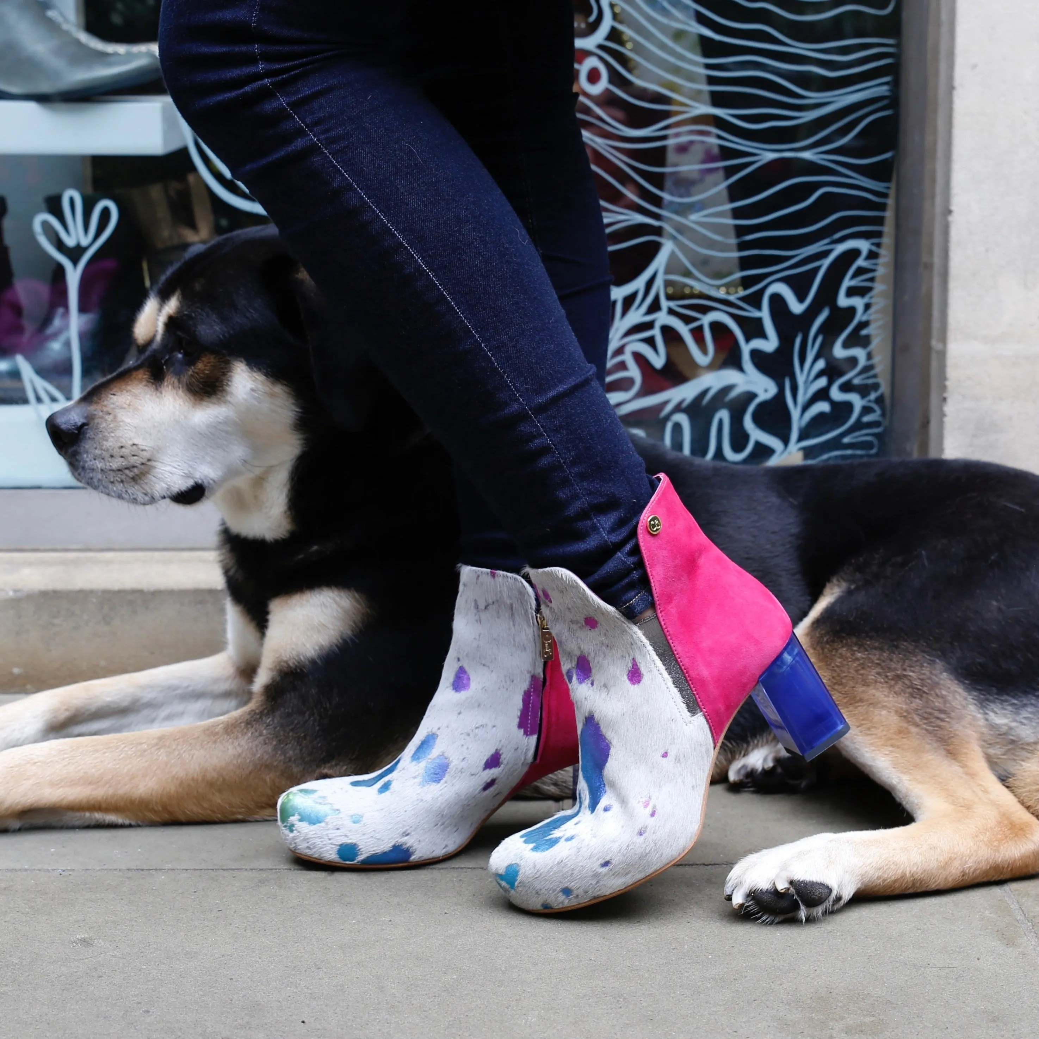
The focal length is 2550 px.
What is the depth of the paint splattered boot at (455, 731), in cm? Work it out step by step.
Edges: (520, 575), (299, 856)
Physical span ≈ 23.8 cm
Apparent span = √((520 - 299)² + (856 - 575)²) = 357 px
Depth = focal length × physical span / apparent span = 2550 × 23.8 / 357 = 170.0 cm
